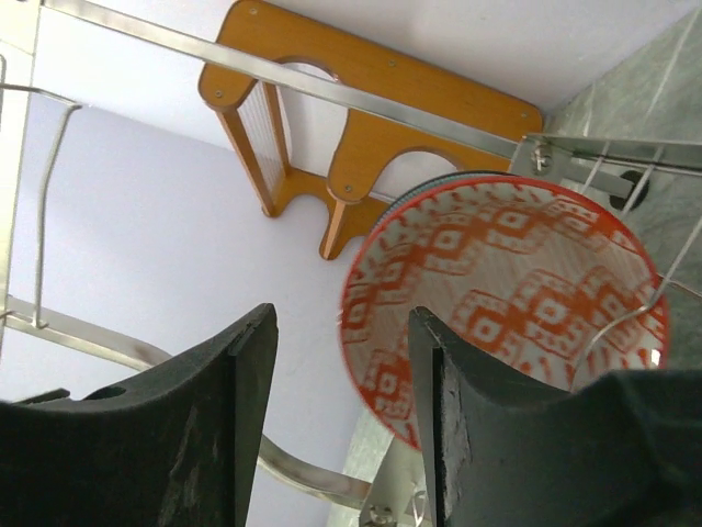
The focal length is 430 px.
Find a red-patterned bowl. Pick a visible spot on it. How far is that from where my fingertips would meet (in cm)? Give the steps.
Where the fingertips would meet: pixel (350, 309), depth ≈ 14.9 cm
Red-patterned bowl: pixel (520, 262), depth ≈ 17.5 cm
Forward = object depth - fingertip depth = 17.5 - 14.9 = 2.6 cm
Right of the fingertips ≈ 6.9 cm
Down from the fingertips ≈ -1.6 cm
Straight-line distance = √(forward² + right² + down²) = √(2.6² + 6.9² + (-1.6)²) = 7.5 cm
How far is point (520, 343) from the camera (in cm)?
18.0
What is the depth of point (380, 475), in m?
0.31
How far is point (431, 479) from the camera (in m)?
0.10
